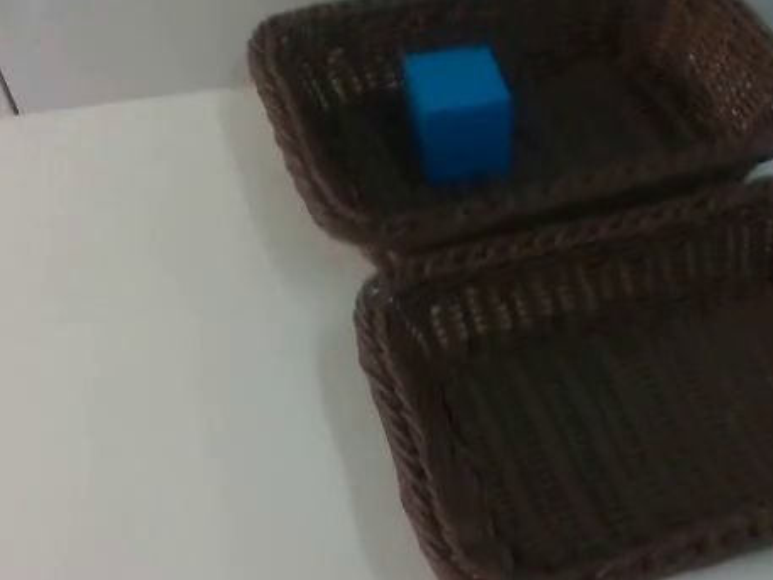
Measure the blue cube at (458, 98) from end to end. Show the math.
Real span: about 7.0 cm
Edges: (451, 50), (470, 177)
Span in pixels = sqrt((470 - 451)^2 + (177 - 50)^2) = 128 px
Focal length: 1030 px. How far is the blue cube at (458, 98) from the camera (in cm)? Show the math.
Distance from the camera = focal length * real span / span in pixels = 1030 * 7.0 / 128 = 56.3 cm
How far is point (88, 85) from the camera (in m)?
0.637
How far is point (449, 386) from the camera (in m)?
0.519
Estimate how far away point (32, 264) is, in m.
0.572
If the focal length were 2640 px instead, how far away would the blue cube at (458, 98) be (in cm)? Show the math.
Distance from the camera = focal length * real span / span in pixels = 2640 * 7.0 / 128 = 144.4 cm
